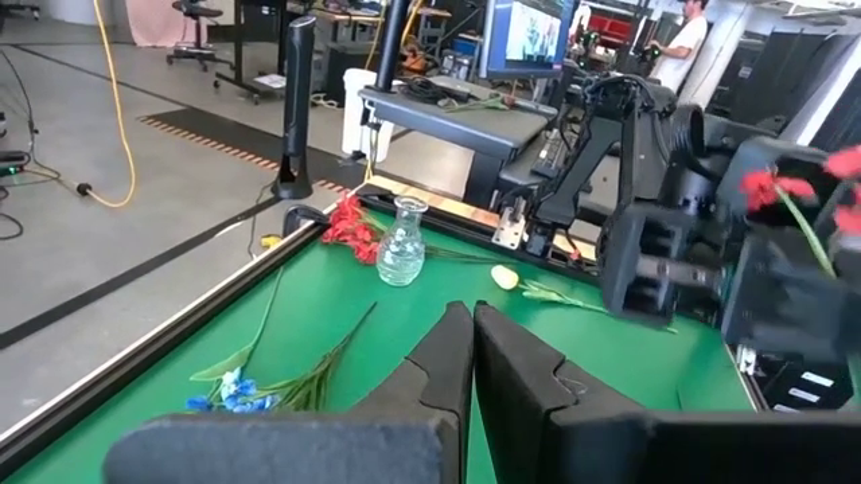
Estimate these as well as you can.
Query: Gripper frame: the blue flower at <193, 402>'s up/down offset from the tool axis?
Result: 9.0 inches down
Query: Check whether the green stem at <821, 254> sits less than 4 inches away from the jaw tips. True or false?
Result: false
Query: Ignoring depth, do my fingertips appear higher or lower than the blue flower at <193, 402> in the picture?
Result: higher
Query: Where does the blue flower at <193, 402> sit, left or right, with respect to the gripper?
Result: left
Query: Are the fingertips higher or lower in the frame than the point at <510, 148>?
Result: lower
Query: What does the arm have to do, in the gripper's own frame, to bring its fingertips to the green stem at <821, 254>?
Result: 7.0 inches right, 0.8 inches down and 4.0 inches forward
